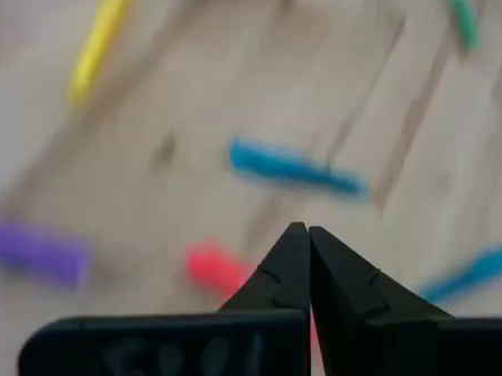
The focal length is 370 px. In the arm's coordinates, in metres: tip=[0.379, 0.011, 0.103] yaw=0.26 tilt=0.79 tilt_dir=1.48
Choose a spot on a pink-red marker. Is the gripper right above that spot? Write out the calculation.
Pink-red marker: at (210, 272)
Where the gripper would land: (243, 275)
Gap right in the picture ≈ -0.019 m
Gap up in the picture ≈ 0.000 m
Picture right, in the arm's axes = (cos(yaw), sin(yaw)) = (cos(0.26), sin(0.26)) = (0.966, 0.257)
Picture up, in the arm's axes = (-sin(yaw), cos(yaw)) = (-0.257, 0.966)
Move = gap right × picture right + gap up × picture up = -0.019 × (0.966, 0.257) + 0.000 × (-0.257, 0.966) = (-0.018, -0.005) m
Target = tip + move = (0.379, 0.011) + (-0.018, -0.005) = (0.361, 0.006) m
Distance to move = √((-0.018)² + (-0.005)²) = 0.019 m
Lined up (within 0.02 m)? 0.019 < 0.02, so yes
